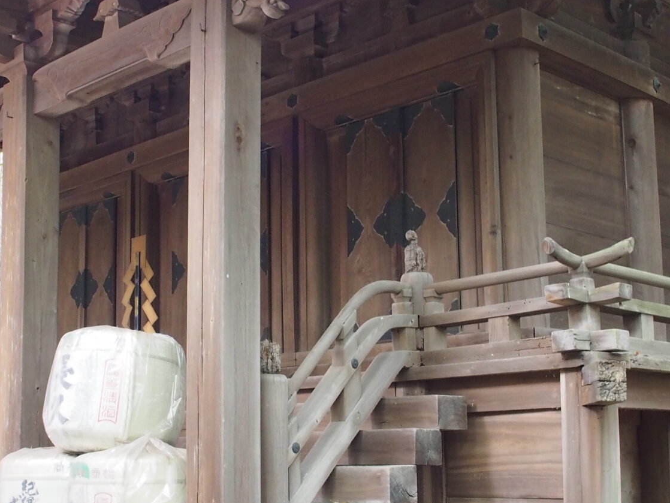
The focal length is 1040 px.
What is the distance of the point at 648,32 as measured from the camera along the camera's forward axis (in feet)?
25.3

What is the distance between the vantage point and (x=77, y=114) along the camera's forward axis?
9.26 m

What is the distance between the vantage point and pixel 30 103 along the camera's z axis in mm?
6031

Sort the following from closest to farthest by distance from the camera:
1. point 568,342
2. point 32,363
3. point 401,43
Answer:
point 568,342, point 32,363, point 401,43

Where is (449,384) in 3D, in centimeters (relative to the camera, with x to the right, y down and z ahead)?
(58, 68, 533)

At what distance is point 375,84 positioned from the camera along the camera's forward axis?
6.95 meters

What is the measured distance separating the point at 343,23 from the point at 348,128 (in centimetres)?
72

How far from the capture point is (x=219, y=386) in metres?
4.46

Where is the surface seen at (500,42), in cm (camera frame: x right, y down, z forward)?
(98, -124, 637)

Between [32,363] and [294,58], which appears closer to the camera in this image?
[32,363]

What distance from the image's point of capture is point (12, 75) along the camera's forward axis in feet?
20.0

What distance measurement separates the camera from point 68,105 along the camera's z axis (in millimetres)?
5895

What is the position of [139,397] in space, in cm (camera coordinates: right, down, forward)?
(-93, 70, 491)

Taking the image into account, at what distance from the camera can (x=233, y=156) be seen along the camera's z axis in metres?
4.70

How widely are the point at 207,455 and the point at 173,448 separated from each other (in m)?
0.47

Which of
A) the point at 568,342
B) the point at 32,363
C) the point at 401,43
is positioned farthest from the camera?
the point at 401,43

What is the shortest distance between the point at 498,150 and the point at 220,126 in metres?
2.27

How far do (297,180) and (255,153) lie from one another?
259 cm

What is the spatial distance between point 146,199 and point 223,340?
436 centimetres

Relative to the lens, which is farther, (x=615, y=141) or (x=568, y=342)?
(x=615, y=141)

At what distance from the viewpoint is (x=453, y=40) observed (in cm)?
653

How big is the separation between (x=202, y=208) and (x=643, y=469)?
3.04m
